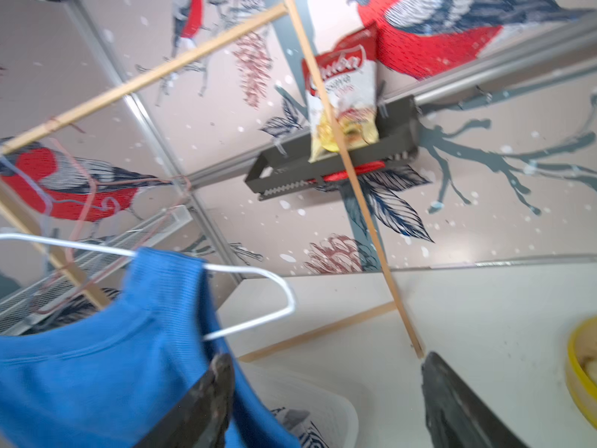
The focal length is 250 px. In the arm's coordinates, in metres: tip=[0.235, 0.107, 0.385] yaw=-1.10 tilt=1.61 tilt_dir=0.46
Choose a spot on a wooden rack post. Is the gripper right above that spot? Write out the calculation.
Wooden rack post: pixel (262, 19)
Spot straight below the gripper: below the image
Gap right in the image ≈ -0.032 m
Gap up in the image ≈ 0.372 m
Image right, in the arm's axes = (cos(yaw), sin(yaw)) = (cos(-1.10), sin(-1.10)) = (0.454, -0.891)
Image up, in the arm's axes = (-sin(yaw), cos(yaw)) = (0.891, 0.454)
Move = gap right × image right + gap up × image up = -0.032 × (0.454, -0.891) + 0.372 × (0.891, 0.454) = (0.317, 0.197) m
New position = tip + move = (0.235, 0.107) + (0.317, 0.197) = (0.552, 0.304) m
Distance to move = √(0.317² + 0.197²) = 0.373 m
Lined up (within 0.02 m)? 0.373 ≥ 0.02, so no
